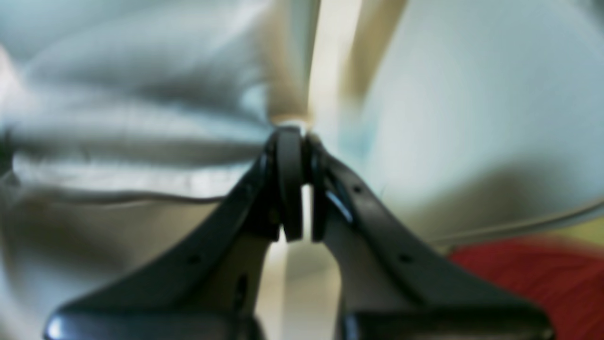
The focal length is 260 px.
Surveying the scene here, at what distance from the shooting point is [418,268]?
54 mm

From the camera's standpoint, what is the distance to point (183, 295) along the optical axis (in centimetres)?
4.7

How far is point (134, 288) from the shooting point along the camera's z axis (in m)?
0.05

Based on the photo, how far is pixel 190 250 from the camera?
60 mm

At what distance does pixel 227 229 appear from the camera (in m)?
0.07

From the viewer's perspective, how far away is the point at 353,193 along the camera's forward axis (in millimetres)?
81

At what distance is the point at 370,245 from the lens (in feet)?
0.20

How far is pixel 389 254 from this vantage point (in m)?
0.06

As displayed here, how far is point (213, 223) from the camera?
0.07m
